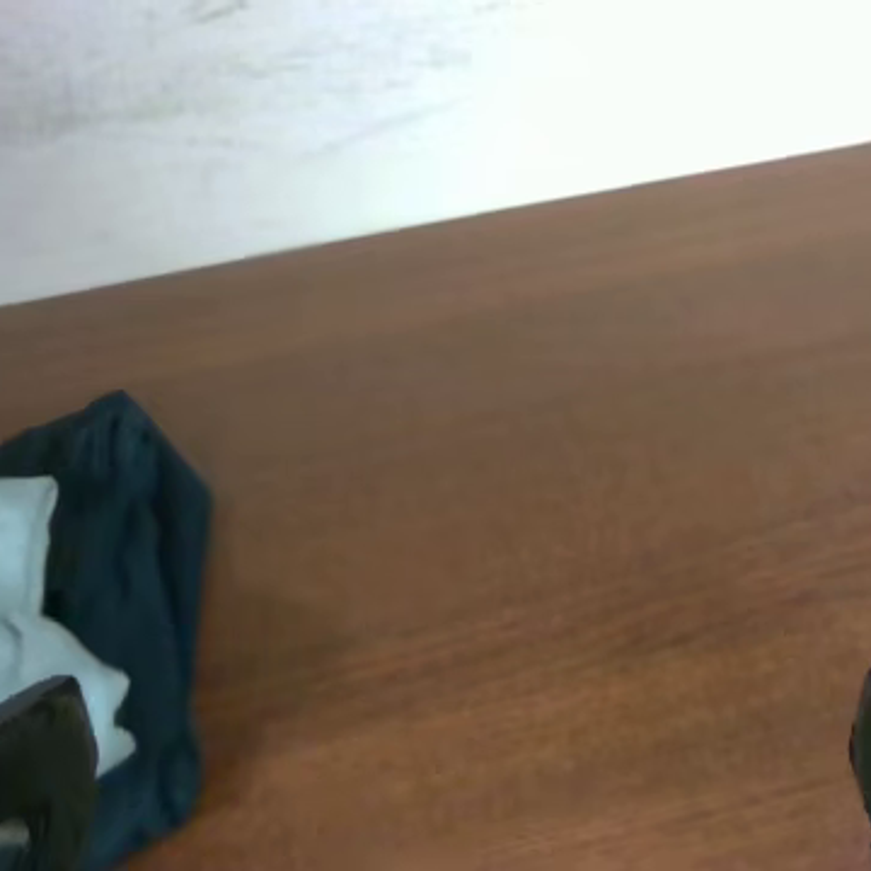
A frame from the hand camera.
How far ahead, along the approach direction, is the navy garment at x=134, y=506 from the gripper fingers in m? 0.215
left or right to line up w/ the navy garment? left
